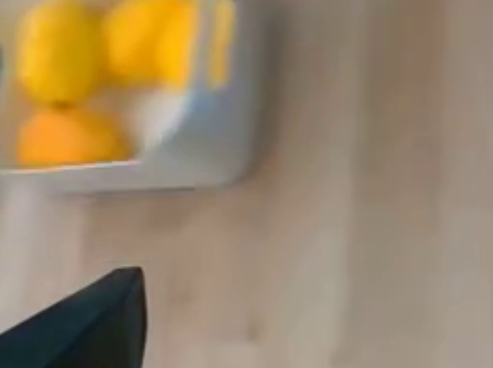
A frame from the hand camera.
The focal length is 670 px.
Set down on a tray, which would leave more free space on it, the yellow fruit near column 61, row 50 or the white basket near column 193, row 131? The yellow fruit
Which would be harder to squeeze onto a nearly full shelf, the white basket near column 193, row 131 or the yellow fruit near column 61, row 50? The white basket
